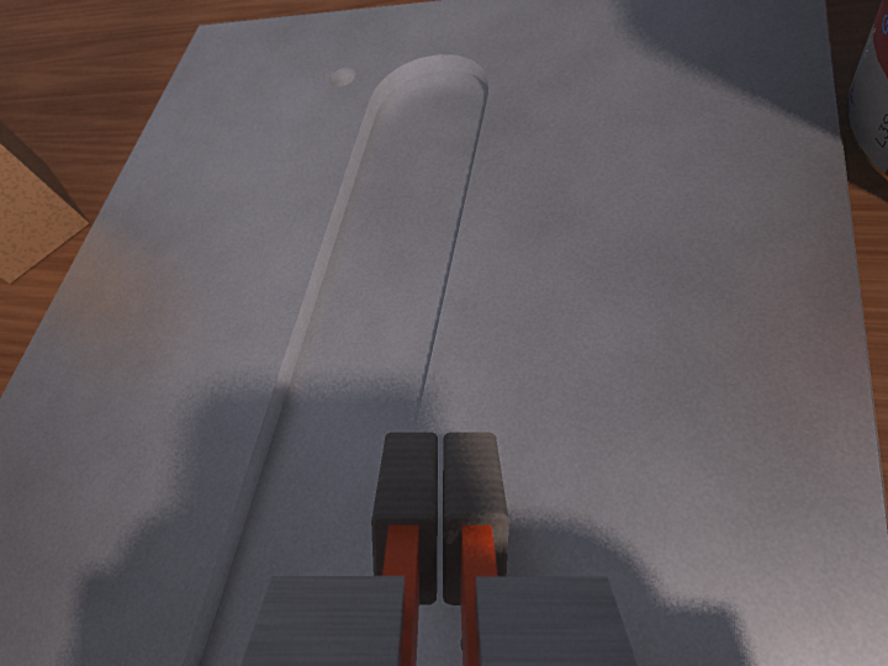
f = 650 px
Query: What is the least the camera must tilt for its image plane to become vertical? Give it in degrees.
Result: 58 deg
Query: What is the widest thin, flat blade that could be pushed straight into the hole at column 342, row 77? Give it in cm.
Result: 0.8 cm
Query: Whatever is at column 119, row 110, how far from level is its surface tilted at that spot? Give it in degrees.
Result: 0 deg
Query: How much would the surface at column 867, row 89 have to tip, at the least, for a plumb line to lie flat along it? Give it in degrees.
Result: 0 deg
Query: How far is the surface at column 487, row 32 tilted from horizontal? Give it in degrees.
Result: 0 deg
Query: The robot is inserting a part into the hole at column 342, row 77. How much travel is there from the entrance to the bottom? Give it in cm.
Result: 0.3 cm
